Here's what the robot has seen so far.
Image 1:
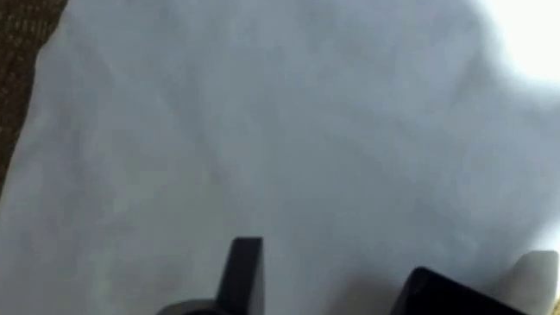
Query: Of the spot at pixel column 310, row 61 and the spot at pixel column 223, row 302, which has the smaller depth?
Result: Going with the spot at pixel column 223, row 302.
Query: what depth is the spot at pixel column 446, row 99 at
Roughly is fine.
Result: About 7 inches.
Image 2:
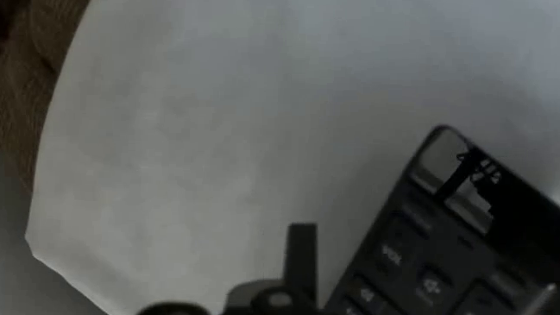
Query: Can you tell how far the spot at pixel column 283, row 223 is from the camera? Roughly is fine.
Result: Depth: 8 inches.
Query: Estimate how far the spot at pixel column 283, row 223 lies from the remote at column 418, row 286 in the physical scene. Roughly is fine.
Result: Straight line: 2 inches.
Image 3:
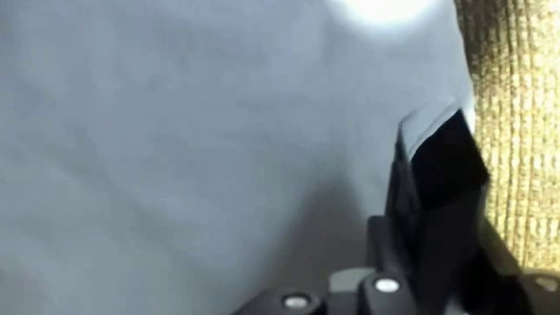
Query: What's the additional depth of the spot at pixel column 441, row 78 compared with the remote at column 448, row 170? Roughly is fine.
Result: Approximately 3 inches.
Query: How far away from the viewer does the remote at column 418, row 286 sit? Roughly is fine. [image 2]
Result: I'd say 6 inches.
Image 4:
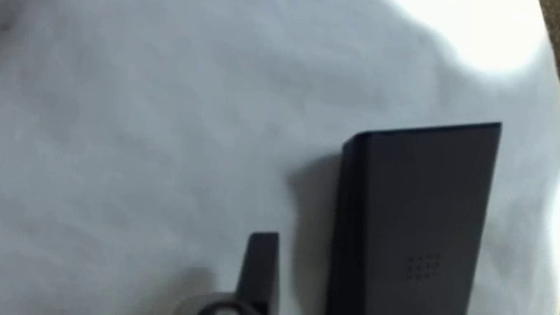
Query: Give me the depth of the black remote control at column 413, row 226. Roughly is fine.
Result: The depth is 7 inches.
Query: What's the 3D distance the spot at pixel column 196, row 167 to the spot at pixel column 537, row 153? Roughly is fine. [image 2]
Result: That's roughly 4 inches.
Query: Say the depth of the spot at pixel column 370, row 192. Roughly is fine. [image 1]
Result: I'd say 8 inches.
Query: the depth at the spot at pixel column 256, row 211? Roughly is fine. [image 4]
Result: The camera is 7 inches from the spot at pixel column 256, row 211.
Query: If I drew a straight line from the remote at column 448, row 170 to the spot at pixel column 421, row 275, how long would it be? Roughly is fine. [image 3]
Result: approx 1 inch
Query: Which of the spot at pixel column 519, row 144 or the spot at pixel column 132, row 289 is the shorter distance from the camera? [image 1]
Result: The nearer one is the spot at pixel column 519, row 144.
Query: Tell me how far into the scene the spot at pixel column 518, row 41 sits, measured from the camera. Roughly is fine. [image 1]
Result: About 7 inches.
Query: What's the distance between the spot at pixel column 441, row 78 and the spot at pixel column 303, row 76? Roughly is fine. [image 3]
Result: Roughly 2 inches.
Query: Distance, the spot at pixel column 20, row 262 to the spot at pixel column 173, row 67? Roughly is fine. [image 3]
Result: 3 inches or so.
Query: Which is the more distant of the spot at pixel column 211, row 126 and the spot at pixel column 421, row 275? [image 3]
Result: The spot at pixel column 211, row 126 is deeper.
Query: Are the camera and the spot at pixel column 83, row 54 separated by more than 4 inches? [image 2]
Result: Yes
